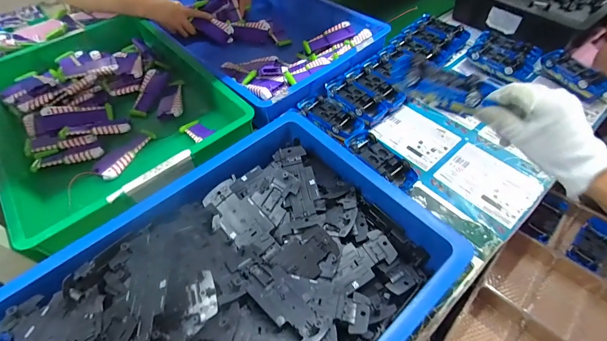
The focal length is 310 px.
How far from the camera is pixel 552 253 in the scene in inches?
24.34

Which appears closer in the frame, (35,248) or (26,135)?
(35,248)

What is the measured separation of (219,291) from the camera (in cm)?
32.0

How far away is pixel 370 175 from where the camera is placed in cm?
40.2

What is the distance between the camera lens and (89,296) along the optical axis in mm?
339

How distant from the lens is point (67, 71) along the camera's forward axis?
0.726 metres

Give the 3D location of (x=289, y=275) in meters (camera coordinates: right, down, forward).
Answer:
(-0.016, 0.118, 0.356)

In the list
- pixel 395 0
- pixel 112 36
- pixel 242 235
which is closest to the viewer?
pixel 242 235

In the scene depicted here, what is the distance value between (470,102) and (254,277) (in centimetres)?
31.8

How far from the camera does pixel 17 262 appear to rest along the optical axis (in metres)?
0.415

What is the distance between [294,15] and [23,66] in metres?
0.674

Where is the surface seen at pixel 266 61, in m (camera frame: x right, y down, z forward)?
(-0.084, -0.249, 0.705)

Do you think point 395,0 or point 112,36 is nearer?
point 112,36

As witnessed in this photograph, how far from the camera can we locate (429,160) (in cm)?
54.5

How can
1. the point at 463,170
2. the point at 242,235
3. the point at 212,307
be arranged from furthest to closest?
the point at 463,170 → the point at 242,235 → the point at 212,307

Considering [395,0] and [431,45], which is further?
[395,0]

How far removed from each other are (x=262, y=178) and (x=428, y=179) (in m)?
0.280

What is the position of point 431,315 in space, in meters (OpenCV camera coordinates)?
(0.163, 0.185, 0.401)

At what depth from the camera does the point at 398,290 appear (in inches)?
14.26

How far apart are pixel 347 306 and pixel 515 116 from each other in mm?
278

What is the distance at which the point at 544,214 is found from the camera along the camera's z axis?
2.168ft

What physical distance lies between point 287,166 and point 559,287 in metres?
0.617

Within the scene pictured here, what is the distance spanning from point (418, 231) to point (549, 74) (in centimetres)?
55.5
